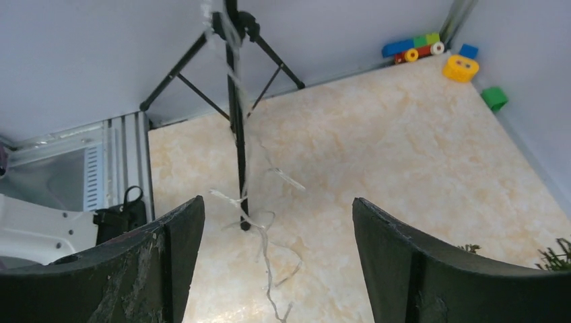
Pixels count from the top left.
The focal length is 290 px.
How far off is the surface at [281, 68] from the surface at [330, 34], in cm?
~12.5 centimeters.
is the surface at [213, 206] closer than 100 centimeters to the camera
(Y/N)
Y.
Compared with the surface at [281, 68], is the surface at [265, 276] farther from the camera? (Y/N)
N.
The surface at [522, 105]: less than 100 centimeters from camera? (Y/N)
Y.
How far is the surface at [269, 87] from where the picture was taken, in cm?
~63.5 centimeters.
